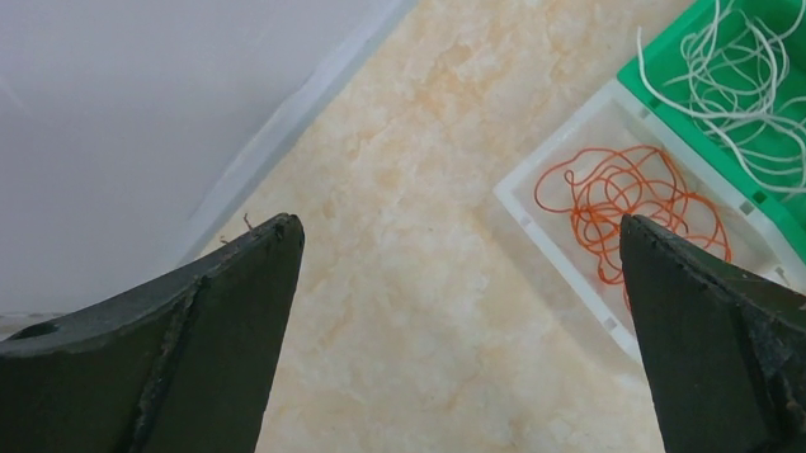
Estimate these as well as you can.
Operator question: is the white translucent bin at pixel (612, 123) to the gripper's left in this view? Reply YES or NO.
NO

how far do the fingers have to go forward to get to the white translucent bin at pixel (612, 123)
[mm] Answer in a sentence.
Measured along the approach axis, the fingertips are short of the white translucent bin at pixel (612, 123) by 197 millimetres.

